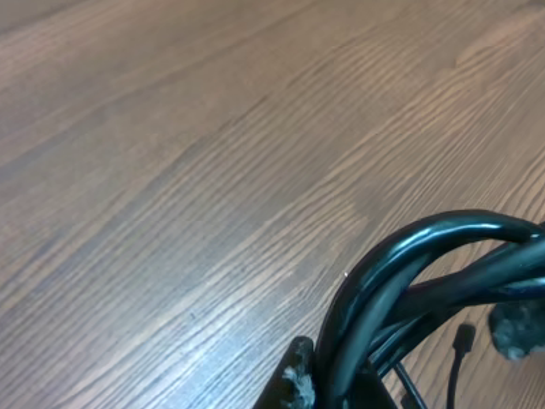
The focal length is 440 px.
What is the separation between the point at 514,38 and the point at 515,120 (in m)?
0.171

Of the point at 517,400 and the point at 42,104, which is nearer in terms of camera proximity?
the point at 517,400

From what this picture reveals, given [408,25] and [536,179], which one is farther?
[408,25]

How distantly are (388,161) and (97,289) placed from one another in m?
0.318

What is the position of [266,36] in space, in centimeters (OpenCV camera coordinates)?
(-0.6, -21.7, 57.8)

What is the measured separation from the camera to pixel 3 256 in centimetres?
41.2

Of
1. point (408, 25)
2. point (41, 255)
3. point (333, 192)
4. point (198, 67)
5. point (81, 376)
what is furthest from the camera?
point (408, 25)

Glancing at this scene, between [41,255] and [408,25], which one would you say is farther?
[408,25]

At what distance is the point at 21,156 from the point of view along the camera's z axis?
18.28 inches

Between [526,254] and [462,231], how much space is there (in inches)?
0.49

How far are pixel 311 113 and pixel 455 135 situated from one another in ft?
0.588

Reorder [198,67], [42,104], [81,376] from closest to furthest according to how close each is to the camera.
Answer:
1. [81,376]
2. [42,104]
3. [198,67]

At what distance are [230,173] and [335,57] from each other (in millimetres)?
225

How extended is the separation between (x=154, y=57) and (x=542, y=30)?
0.578 m

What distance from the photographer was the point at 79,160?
466mm

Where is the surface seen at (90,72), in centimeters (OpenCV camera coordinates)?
(-19.9, -14.6, 52.4)

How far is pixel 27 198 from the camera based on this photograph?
17.39 inches

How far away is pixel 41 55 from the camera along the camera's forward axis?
53.1cm

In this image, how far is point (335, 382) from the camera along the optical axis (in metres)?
0.075

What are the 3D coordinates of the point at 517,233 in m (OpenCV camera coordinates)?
(0.047, 0.006, 0.079)

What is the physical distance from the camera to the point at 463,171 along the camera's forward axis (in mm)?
492

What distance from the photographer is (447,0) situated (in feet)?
2.147

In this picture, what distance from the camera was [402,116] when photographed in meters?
0.526
